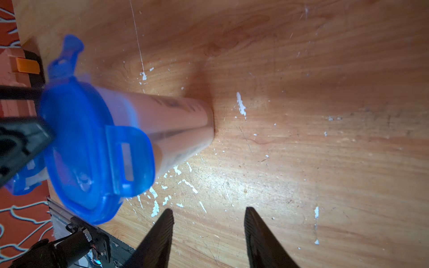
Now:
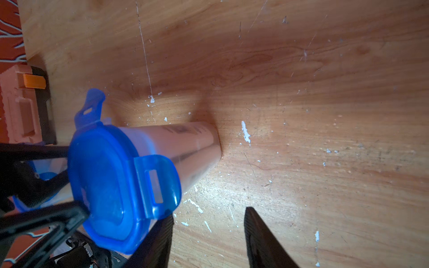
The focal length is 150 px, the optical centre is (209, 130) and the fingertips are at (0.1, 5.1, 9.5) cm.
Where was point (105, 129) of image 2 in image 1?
[78, 86]
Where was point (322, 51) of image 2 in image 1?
[326, 4]
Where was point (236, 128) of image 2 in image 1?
[231, 100]
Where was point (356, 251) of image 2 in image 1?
[358, 226]
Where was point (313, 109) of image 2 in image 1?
[314, 73]
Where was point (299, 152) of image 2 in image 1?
[298, 122]
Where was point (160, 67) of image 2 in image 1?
[152, 40]
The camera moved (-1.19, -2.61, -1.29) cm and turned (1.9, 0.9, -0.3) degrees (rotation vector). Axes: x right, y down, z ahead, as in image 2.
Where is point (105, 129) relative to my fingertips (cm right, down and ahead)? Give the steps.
Same point in image 1: (78, 86)
Lens distortion: small
Corrected for the turn = (78, 86) rotated by (-1.9, -0.9, 0.3) degrees = (75, 90)
Parallax in y = 90 - 129 = -39 px
Pixels from centre = 90 - 130 = -40 px
Depth = (focal length * move down - pixels from centre * move ahead) / parallax = (150 * (-2.61) - (-40) * (-1.29)) / (-39) = (-391.5 - 51.6) / (-39) = -443.1 / (-39) = 11.4 cm
Right of the camera = (x - centre x) * depth / focal length = (105 - 209) * 11.4 / 150 = -7.9 cm
Down from the camera = (y - centre y) * depth / focal length = (129 - 130) * 11.4 / 150 = -0.1 cm
From the fingertips = (right, down, depth) - fingertips = (-7.9, -0.1, 11.4) - (0.1, 5.1, 9.5) = (-8.0, -5.2, 1.9) cm
Is that point where the fingertips would close? no
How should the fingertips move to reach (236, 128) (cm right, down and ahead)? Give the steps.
Same point in image 1: (231, 100)
Lens distortion: small, but non-square pixels can throw off triangulation
Estimated depth ~ 20.6 cm
Right of the camera = (x - centre x) * depth / focal length = (236 - 209) * 20.6 / 150 = 3.7 cm
Down from the camera = (y - centre y) * depth / focal length = (128 - 130) * 20.6 / 150 = -0.3 cm
From the fingertips = (right, down, depth) - fingertips = (3.7, -0.3, 20.6) - (0.1, 5.1, 9.5) = (3.6, -5.4, 11.1) cm
Is that point where the fingertips would close? no
